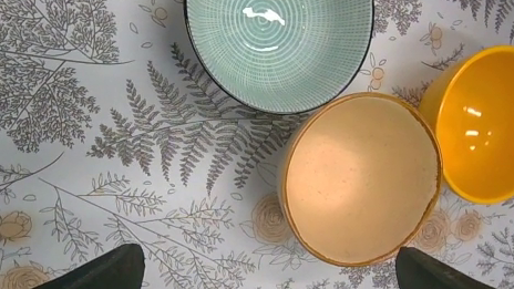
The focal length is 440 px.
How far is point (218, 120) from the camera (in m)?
0.30
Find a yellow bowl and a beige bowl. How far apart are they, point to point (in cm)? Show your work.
Yellow bowl: at (489, 106), depth ≈ 33.8 cm
Beige bowl: at (361, 166), depth ≈ 32.7 cm
Gap in the image plane ≈ 11.3 cm
Depth gap = 33.8 - 32.7 = 1.1 cm
Distance = sqrt(gap in the image plane^2 + depth gap^2) = sqrt(11.3^2 + 1.1^2) = 11.4 cm
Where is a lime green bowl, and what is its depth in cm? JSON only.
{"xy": [279, 3], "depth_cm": 27.1}
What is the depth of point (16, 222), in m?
0.27
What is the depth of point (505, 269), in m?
0.42
